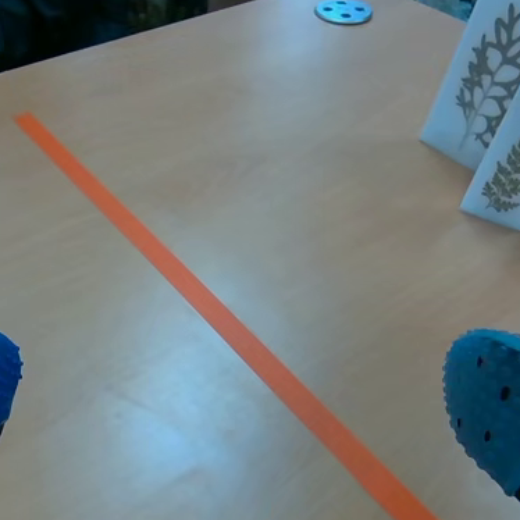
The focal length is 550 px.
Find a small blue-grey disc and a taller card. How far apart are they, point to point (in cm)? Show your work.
Small blue-grey disc: at (341, 10), depth ≈ 72.8 cm
Taller card: at (498, 68), depth ≈ 44.9 cm
Gap in the image plane ≈ 21.9 cm
Depth gap = 72.8 - 44.9 = 27.9 cm
Distance = √(gap in the image plane² + depth gap²) = √(21.9² + 27.9²) = 35.5 cm
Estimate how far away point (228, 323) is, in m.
0.383
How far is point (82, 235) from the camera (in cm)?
43.7
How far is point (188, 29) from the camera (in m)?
0.680
